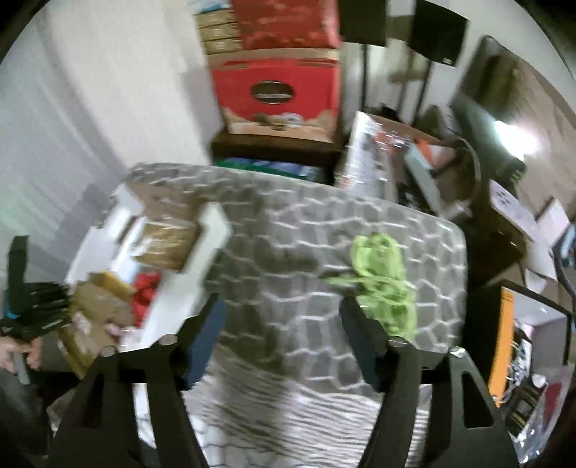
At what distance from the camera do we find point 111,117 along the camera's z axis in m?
0.30

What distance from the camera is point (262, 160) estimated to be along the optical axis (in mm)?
671

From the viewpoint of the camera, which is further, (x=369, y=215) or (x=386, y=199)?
(x=386, y=199)

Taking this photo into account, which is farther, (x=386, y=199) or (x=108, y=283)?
(x=386, y=199)

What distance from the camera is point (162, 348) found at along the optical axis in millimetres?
65

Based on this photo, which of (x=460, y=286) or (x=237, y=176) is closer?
(x=460, y=286)

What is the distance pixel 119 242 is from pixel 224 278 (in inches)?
7.37

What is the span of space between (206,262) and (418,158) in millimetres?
570

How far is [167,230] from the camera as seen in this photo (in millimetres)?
245

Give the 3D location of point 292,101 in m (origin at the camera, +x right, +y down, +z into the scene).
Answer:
(0.026, -0.355, 0.496)

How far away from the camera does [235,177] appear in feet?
1.00

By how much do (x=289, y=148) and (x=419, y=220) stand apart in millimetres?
452

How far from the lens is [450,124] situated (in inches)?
21.03

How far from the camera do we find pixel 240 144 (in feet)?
2.06

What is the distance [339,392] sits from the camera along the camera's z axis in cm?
17.2

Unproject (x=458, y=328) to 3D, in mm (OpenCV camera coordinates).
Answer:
(206, 105, 181)

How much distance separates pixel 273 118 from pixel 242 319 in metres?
0.55
